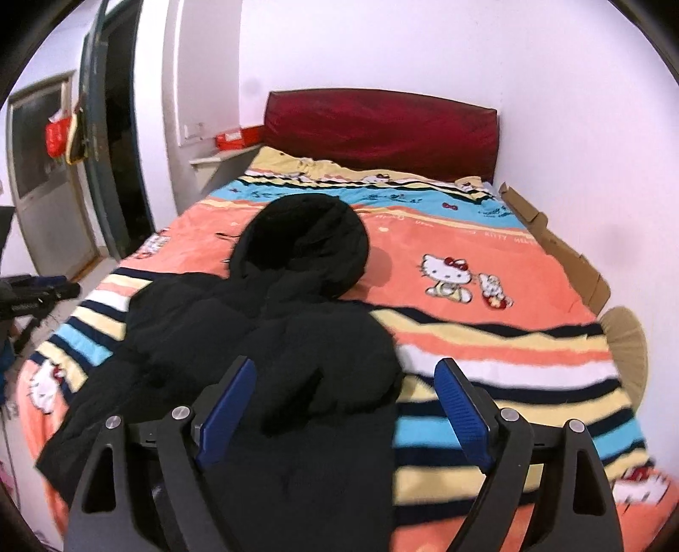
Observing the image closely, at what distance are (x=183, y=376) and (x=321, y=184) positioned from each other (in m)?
1.116

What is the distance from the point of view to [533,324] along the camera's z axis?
480 mm

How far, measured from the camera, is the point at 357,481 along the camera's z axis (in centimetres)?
22.9

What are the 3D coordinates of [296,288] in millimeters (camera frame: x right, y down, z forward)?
(-95, -4, 500)

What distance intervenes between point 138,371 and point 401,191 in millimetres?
1196

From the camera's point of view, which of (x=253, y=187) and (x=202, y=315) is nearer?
(x=202, y=315)

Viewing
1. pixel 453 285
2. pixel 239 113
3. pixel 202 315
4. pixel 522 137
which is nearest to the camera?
pixel 202 315

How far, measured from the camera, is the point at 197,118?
110.7 cm

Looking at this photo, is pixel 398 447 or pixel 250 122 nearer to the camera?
pixel 398 447

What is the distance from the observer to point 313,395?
1.005 feet

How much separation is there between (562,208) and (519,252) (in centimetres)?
27.7

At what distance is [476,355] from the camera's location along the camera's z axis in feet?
1.406

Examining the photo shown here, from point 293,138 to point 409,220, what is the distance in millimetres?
1000

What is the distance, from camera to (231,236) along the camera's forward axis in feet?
2.488

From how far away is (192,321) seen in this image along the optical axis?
0.341 meters

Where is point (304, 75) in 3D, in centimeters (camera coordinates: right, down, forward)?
(-26.6, -139.3, 125.4)

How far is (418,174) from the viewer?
1.404m

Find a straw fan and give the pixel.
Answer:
[628, 344]
